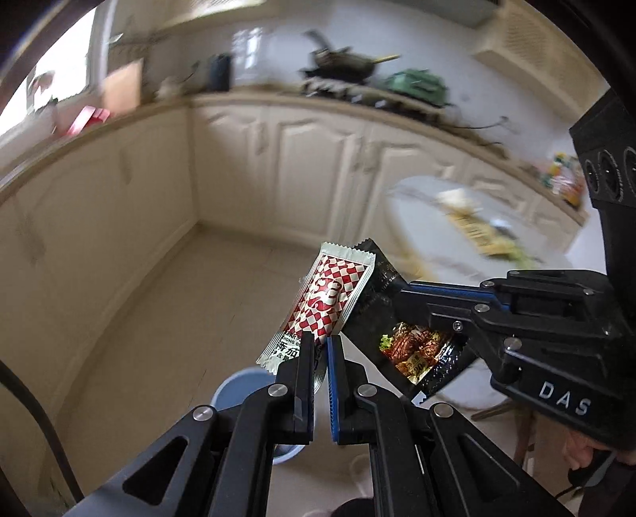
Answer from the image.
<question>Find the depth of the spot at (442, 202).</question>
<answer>That's 0.483 m.</answer>
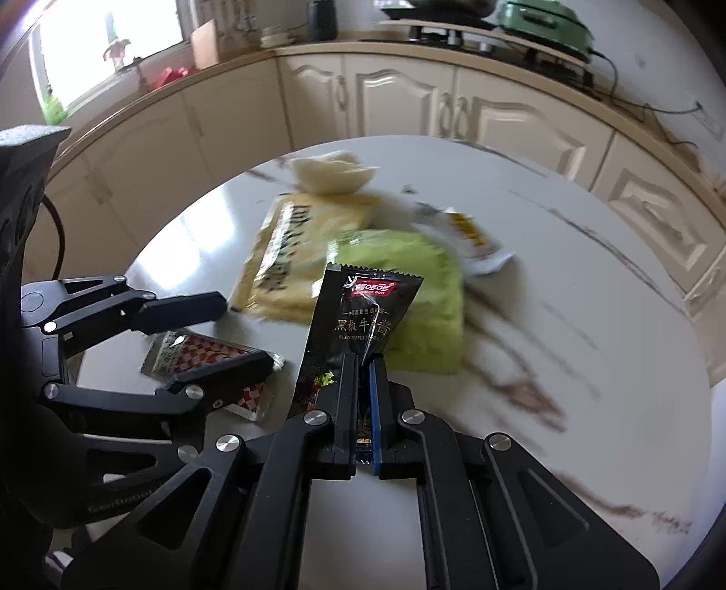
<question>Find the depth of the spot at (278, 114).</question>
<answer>That's 1.053 m.</answer>
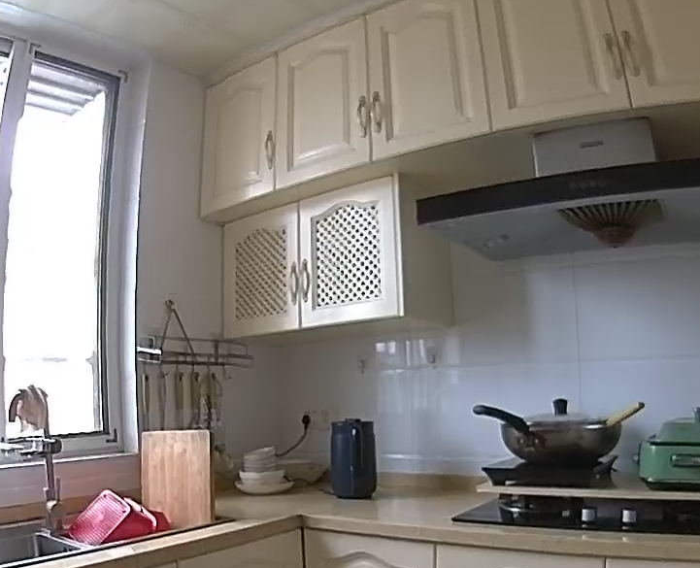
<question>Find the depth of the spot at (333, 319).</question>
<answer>That's 2.092 m.</answer>
